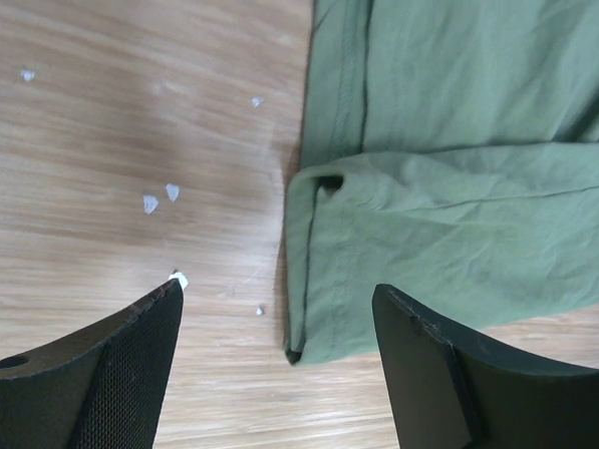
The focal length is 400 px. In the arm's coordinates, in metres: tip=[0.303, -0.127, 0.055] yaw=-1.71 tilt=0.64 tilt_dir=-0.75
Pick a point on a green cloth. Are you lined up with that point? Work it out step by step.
Green cloth: pixel (452, 184)
Spot straight below the gripper: (242, 249)
Error right in the image ~ 0.099 m
Error up in the image ~ 0.028 m
Image right, in the arm's axes = (cos(yaw), sin(yaw)) = (cos(-1.71), sin(-1.71)) = (-0.139, -0.990)
Image up, in the arm's axes = (-sin(yaw), cos(yaw)) = (0.990, -0.139)
Move = error right * image right + error up * image up = 0.099 * (-0.139, -0.990) + 0.028 * (0.990, -0.139) = (0.014, -0.102) m
Goal = tip + move = (0.303, -0.127) + (0.014, -0.102) = (0.317, -0.229) m
Length of the move = sqrt(0.014**2 + (-0.102)**2) = 0.103 m
Lined up (within 0.02 m)? 0.103 >= 0.02, so no
